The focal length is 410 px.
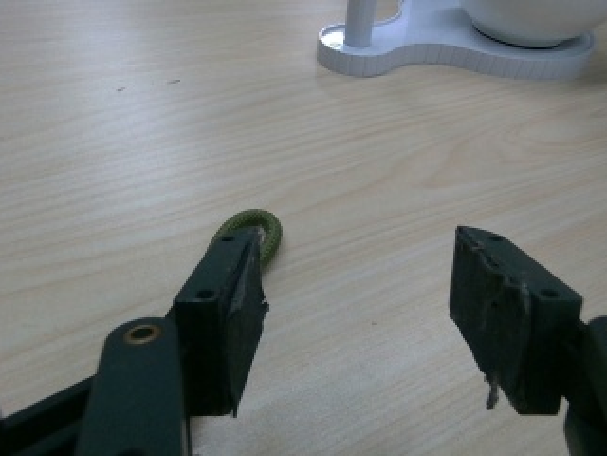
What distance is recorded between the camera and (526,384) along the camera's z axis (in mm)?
71

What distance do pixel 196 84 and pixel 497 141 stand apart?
196 mm

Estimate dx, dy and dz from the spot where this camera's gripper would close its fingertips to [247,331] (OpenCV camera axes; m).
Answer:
(-0.027, 0.014, -0.026)

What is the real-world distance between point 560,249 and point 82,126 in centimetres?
26.0

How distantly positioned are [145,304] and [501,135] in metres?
0.224

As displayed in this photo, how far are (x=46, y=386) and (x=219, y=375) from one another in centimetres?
9.8

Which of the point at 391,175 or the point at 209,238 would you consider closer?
the point at 209,238

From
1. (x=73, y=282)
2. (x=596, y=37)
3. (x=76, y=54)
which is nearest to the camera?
(x=73, y=282)

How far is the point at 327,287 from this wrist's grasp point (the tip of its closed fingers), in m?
0.058

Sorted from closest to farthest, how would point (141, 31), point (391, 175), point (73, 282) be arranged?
point (73, 282)
point (391, 175)
point (141, 31)

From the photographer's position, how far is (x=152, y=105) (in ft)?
0.837

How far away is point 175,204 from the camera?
0.197m

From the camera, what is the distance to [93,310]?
0.515 feet

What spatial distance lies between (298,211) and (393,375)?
0.087 meters

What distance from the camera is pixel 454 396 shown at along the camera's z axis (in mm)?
139

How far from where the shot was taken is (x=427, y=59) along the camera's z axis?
31.3 centimetres

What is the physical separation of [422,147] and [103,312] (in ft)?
0.603

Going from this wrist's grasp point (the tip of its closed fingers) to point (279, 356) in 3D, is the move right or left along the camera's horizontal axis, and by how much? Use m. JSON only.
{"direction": "left", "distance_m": 0.024}

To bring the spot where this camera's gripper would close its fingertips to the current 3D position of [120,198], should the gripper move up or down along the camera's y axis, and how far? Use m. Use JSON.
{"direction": "up", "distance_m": 0.021}

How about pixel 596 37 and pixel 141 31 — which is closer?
pixel 141 31

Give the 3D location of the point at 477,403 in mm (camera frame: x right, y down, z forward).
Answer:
(60, 60, 138)

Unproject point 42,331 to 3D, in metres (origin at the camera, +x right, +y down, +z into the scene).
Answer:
(-0.093, 0.037, 0.150)

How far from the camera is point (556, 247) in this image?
0.189 m

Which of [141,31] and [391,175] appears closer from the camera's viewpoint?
[391,175]

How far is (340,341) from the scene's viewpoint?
15.2 centimetres

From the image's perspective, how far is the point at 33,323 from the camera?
0.153m

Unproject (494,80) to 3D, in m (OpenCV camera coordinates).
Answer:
(0.144, -0.111, 0.302)
